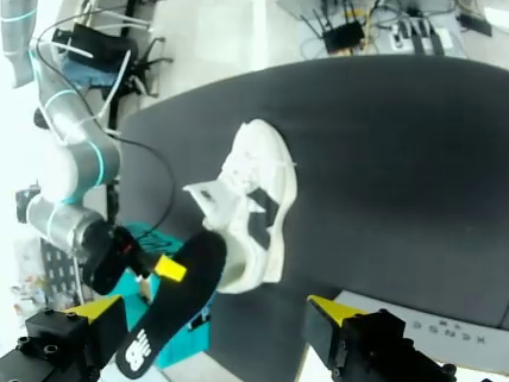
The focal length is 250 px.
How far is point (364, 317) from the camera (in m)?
0.076
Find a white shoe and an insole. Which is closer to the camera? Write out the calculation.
White shoe: pixel (249, 199), depth: about 37.5 cm
Insole: pixel (177, 300), depth: about 32.9 cm
Comparison: 32.9 < 37.5
Closer to the camera: insole
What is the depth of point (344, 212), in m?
0.337
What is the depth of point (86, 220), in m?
0.398
